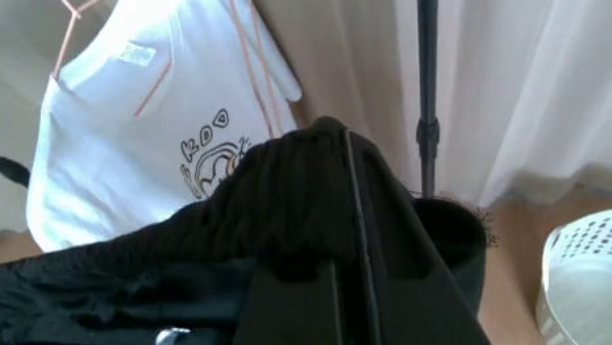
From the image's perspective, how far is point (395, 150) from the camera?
1.070 m

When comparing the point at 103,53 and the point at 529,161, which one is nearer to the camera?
the point at 103,53

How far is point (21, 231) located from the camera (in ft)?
5.318

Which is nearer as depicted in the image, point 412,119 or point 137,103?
point 137,103

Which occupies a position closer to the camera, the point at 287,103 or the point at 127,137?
the point at 127,137

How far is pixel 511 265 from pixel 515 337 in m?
0.203

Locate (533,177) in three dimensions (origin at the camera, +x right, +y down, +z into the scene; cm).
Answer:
(63.7, 1.3, 120.1)

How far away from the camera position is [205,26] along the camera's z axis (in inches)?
23.84

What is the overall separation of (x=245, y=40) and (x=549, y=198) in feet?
3.392

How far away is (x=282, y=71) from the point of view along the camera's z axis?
766mm

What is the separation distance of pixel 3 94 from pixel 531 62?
103.4 centimetres

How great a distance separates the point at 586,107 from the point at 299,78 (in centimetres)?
58.8

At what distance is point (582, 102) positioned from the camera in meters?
0.869

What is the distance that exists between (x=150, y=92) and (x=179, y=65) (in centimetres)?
6.0

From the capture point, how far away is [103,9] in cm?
49.9

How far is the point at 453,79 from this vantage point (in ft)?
2.940

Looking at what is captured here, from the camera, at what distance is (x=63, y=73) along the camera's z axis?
43.7cm

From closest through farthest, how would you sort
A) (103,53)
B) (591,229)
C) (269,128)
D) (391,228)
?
(391,228) → (103,53) → (269,128) → (591,229)

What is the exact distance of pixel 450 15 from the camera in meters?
0.744

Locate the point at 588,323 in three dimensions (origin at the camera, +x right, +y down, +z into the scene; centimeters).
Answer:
(75.4, 40.1, 114.5)

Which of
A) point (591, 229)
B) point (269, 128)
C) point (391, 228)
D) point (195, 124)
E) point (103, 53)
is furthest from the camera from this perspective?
point (591, 229)

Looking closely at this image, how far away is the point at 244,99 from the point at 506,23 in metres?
0.449

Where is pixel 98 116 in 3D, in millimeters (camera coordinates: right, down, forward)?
(-234, -63, 483)
